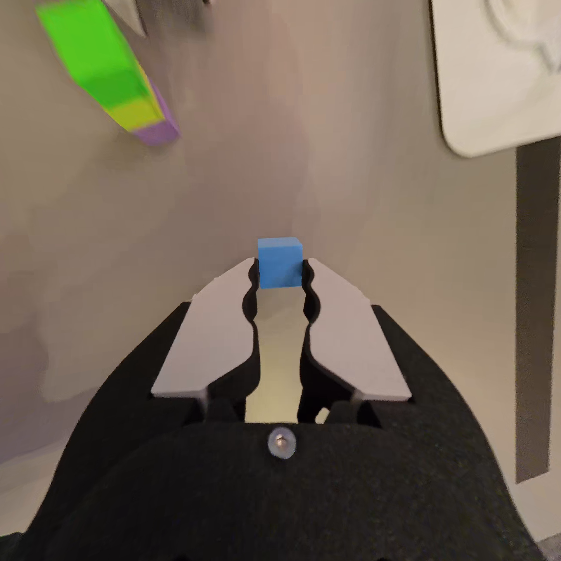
**Question:** Of the two, the point at [16, 455] and the point at [135, 86], which is closest to the camera?
**Answer:** point at [135, 86]

**Question:** Please tell me the depth of the point at [83, 61] as seen from the camera. [cm] Just the number.
**Answer:** 10.3

**Question:** please estimate depth for the point at [9, 384]
[cm] Just the number.
**Answer:** 19.9

